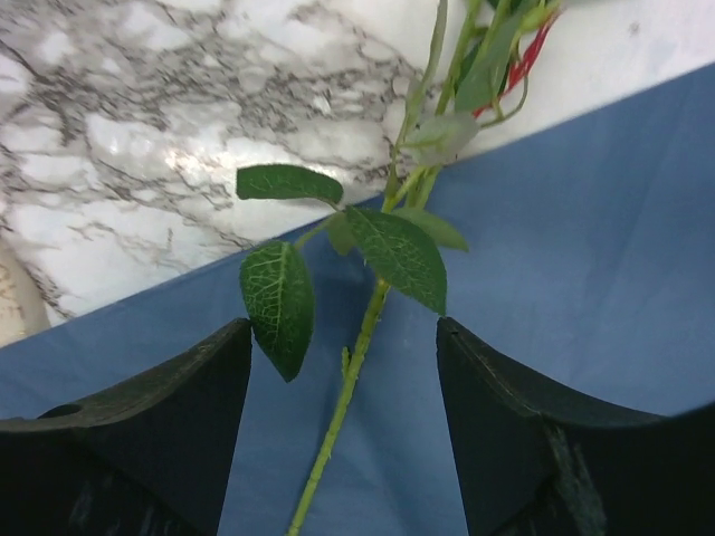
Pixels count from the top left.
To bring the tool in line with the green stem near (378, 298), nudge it right.
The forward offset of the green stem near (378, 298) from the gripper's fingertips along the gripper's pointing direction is 3.1 centimetres.
